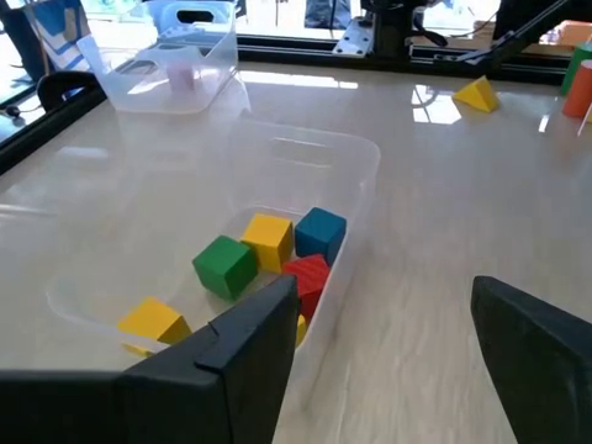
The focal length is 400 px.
depth of the blocks at (267, 259) - 11.7 in
sensor-to-spot at (485, 339) distance - 3.6 in
the spot at (311, 241) z-depth - 11.6 in
the spot at (391, 285) distance to camera - 11.7 in
extra camera distance the spot at (337, 345) compared to the spot at (513, 400) - 7.3 in
sensor-to-spot at (51, 201) distance - 15.7 in
camera-to-spot at (435, 213) distance - 13.7 in
range the spot at (435, 213) to the blocks at (267, 259) - 6.3 in
